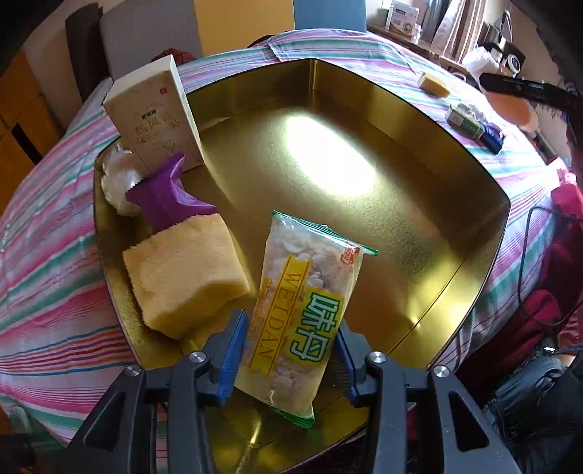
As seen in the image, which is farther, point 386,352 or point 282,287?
point 386,352

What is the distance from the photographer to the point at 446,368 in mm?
62

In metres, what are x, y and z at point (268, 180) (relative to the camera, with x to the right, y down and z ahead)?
(-0.015, -0.062, 0.181)

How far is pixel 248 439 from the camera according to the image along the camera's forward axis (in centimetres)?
10.7

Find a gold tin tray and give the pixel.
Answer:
(419, 219)

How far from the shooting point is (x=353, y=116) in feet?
0.72

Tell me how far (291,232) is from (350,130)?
17.7 cm

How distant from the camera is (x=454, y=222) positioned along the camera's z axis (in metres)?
0.17

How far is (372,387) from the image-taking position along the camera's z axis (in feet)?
0.21

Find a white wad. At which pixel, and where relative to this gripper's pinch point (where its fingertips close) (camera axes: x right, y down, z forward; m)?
[117, 179], offset (-0.141, -0.098, 0.009)

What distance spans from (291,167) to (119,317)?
0.17 meters

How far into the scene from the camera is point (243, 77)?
184 mm

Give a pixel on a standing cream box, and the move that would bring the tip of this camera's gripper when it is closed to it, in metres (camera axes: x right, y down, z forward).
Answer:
[153,113], offset (-0.092, -0.132, -0.019)

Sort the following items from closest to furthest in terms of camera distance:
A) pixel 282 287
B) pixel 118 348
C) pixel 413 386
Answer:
pixel 413 386
pixel 282 287
pixel 118 348

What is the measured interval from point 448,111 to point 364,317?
38.9 centimetres

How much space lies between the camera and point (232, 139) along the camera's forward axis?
0.20 meters

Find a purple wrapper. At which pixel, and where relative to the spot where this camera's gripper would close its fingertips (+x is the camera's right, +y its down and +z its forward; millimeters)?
(168,197), offset (-79, -73, 2)

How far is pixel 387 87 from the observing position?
0.925 ft

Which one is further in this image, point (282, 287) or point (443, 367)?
point (282, 287)

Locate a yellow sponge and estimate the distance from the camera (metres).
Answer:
(182,277), 0.114 metres

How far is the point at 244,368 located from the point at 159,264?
0.252 ft

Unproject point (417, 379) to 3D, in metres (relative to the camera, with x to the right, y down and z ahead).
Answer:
(0.050, 0.047, 0.065)

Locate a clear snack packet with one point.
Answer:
(306, 303)
